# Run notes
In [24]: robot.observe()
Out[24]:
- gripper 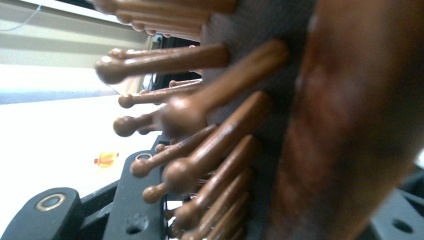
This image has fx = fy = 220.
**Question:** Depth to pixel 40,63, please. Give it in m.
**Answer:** 1.28

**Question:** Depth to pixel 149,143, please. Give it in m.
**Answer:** 0.41

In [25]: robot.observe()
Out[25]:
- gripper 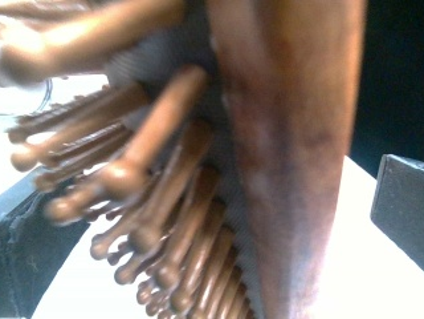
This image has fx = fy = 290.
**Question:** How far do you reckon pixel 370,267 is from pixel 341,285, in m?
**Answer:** 0.05

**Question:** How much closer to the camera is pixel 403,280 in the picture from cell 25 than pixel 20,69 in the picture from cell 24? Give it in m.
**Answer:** 0.95

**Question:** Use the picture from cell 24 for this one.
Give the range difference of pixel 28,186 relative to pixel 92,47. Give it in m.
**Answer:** -1.20

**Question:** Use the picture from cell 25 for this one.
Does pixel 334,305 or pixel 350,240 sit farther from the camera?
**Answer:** pixel 350,240

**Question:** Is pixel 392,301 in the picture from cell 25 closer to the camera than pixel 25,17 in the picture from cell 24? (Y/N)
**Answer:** Y

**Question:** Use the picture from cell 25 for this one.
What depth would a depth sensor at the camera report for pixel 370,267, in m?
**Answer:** 0.30

